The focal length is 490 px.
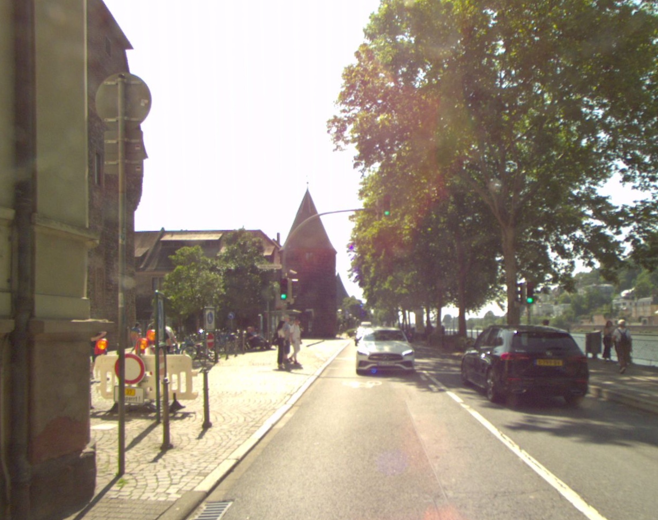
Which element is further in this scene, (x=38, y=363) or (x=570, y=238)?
(x=570, y=238)

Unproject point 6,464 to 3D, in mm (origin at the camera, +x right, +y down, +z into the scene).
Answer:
(-2286, 1474, 3509)

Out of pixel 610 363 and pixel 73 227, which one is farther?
pixel 610 363

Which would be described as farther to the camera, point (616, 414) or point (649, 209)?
point (649, 209)

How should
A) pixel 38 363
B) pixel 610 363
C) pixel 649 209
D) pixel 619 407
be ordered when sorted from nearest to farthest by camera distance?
pixel 38 363
pixel 619 407
pixel 610 363
pixel 649 209

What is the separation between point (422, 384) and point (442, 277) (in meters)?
33.5

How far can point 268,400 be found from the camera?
1046 cm

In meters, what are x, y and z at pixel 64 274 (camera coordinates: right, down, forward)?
(-2.18, 0.15, 4.31)

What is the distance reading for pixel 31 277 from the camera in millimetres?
3974

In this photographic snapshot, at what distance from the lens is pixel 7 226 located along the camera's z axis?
3.76 m

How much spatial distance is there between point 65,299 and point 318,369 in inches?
513

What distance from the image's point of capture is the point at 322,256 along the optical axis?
214 feet

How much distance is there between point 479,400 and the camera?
10.4 metres

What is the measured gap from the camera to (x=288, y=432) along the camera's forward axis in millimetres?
7407

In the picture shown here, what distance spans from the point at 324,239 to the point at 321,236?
675 millimetres

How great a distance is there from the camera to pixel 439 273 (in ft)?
150

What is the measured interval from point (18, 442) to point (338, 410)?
6.07 metres

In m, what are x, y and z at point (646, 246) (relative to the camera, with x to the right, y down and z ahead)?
(13.23, -0.52, 19.34)

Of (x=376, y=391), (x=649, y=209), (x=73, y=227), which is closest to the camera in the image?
(x=73, y=227)

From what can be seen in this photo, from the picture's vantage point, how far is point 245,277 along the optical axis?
1131 inches

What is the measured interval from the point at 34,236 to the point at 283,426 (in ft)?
16.9

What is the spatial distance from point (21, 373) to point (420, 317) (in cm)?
6016

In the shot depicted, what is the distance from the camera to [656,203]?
21.1 meters
